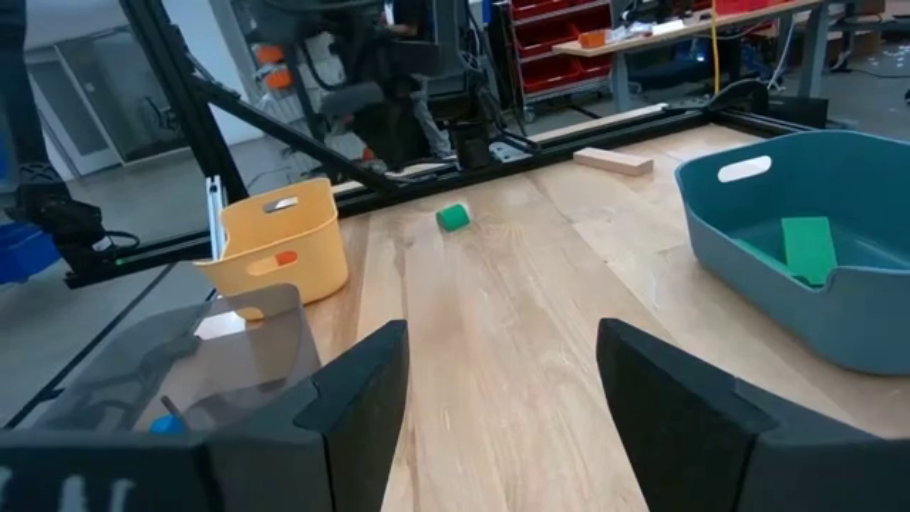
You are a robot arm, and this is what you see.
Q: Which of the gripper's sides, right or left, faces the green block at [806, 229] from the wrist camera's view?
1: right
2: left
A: 1
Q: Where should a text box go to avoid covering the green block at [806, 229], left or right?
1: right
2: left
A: 2
